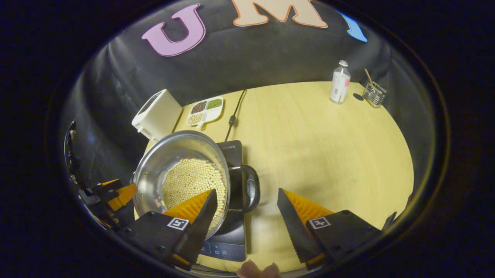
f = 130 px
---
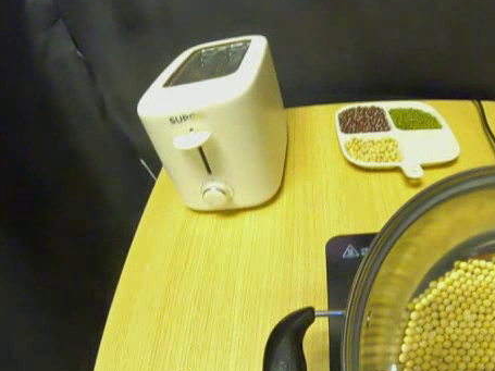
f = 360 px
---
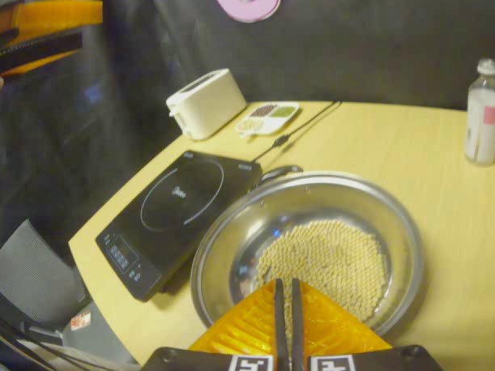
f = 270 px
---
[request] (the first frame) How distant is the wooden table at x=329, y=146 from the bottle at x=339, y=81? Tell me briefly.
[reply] approx 9.9 in
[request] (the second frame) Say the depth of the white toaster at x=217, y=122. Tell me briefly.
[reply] Roughly 12.2 in.
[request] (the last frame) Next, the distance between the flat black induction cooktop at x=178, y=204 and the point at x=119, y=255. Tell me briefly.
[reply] Roughly 5.9 in.
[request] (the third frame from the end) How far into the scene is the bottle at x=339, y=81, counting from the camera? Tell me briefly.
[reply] Approximately 10.7 in.
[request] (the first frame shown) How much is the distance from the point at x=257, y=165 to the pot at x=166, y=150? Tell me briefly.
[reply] 8.6 in or so.
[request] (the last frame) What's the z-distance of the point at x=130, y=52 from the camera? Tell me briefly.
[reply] Around 30.4 in.
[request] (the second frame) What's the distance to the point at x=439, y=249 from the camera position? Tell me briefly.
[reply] About 8.0 in.
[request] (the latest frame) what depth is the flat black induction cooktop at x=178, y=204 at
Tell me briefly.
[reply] 17.4 in or so.
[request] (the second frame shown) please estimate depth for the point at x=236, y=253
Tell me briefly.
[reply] The depth is 13.9 in.
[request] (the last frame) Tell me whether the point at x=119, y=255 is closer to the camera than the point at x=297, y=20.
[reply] yes
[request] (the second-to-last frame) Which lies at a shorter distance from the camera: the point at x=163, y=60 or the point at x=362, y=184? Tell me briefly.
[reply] Looks like the point at x=362, y=184.
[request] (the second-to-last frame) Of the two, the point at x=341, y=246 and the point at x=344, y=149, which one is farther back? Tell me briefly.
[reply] The point at x=344, y=149 is further.
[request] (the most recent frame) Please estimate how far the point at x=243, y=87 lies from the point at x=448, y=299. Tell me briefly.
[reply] Around 30.0 in, point to point.
